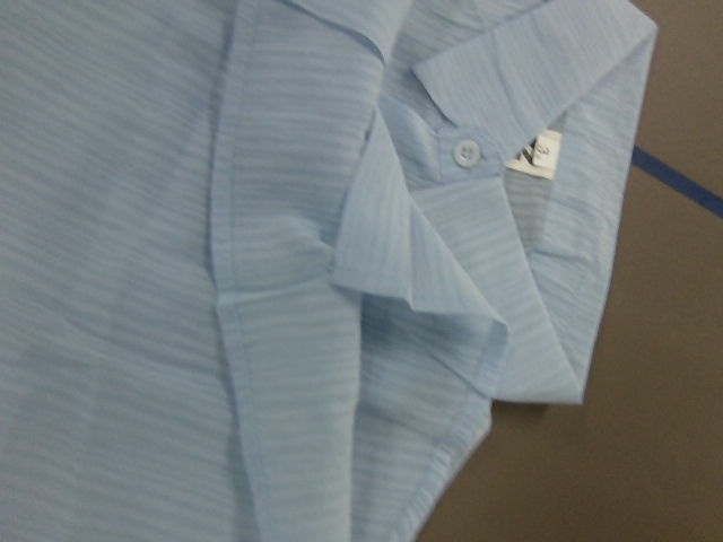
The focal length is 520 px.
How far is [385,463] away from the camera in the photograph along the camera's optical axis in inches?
8.55

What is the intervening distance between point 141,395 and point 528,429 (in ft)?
0.541

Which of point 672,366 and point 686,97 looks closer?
point 672,366

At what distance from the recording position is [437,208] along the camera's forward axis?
23.5 centimetres

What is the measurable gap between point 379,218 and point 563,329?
4.07 inches

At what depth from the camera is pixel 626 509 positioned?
243 mm

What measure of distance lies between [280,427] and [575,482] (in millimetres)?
139

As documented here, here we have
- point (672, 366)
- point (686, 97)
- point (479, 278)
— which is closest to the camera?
point (479, 278)

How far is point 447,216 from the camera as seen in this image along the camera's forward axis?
0.771 feet

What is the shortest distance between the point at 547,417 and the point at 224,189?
0.573 feet

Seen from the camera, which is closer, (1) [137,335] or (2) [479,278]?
(1) [137,335]

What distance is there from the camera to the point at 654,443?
251mm

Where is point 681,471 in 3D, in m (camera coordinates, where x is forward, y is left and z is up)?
(0.253, -0.155, -0.098)

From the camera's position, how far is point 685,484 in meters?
0.252

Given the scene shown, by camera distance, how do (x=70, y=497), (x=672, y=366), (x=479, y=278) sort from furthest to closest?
(x=672, y=366), (x=479, y=278), (x=70, y=497)

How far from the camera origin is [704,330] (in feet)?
0.870

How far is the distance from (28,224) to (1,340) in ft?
0.143

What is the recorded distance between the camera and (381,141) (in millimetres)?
223

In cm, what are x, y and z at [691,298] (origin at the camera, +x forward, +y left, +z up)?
(26.6, -16.8, -1.5)

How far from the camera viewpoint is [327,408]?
0.208 meters

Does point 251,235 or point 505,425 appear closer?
point 251,235

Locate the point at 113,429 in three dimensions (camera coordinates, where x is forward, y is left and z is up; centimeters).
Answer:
(19.4, 9.3, -6.0)

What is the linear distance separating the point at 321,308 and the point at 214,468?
0.073 metres
